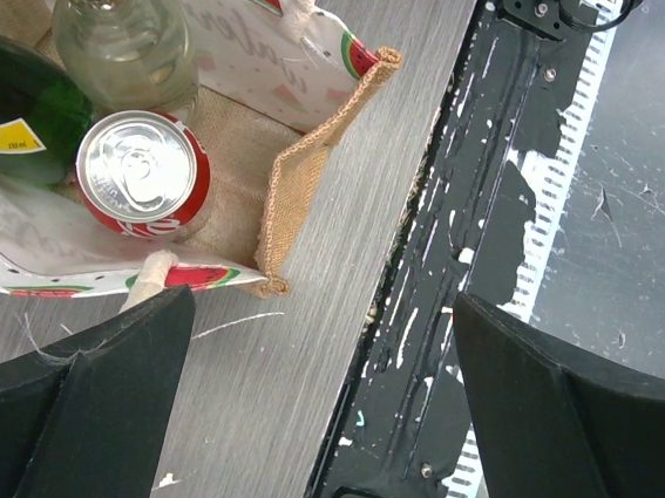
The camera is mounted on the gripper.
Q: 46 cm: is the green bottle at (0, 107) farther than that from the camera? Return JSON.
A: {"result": false}
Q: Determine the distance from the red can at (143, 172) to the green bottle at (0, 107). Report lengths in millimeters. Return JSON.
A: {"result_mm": 63}
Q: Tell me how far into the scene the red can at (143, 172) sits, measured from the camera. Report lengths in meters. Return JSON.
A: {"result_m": 0.216}
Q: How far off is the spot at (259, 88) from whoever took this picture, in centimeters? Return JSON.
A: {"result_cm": 30.9}
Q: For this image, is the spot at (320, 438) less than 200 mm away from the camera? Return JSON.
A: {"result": false}
